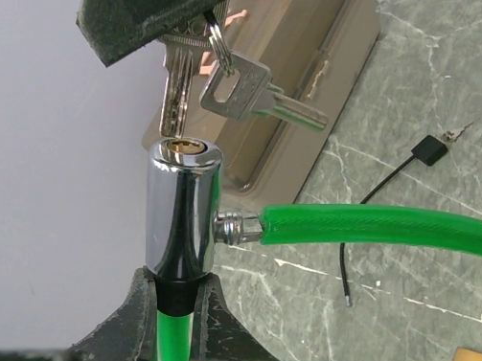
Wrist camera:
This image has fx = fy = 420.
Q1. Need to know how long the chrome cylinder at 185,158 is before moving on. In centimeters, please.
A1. 4.2cm

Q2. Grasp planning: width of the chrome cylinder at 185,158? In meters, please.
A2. 0.020m

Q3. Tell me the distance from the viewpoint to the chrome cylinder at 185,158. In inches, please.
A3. 4.5in

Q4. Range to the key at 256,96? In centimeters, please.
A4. 12.4cm

